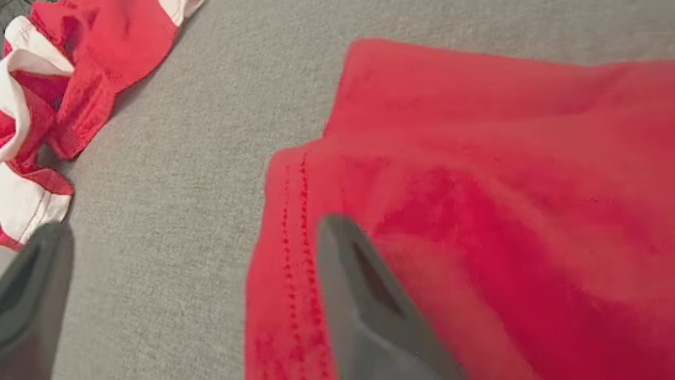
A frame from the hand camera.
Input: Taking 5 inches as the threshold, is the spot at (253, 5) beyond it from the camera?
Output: Yes.
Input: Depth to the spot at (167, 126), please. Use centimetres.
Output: 30.2 centimetres.
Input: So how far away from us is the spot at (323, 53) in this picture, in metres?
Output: 0.245 metres.
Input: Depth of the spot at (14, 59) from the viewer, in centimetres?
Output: 35.1 centimetres.
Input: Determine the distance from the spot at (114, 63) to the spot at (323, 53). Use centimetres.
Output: 16.3 centimetres.
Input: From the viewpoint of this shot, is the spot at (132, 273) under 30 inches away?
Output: Yes.
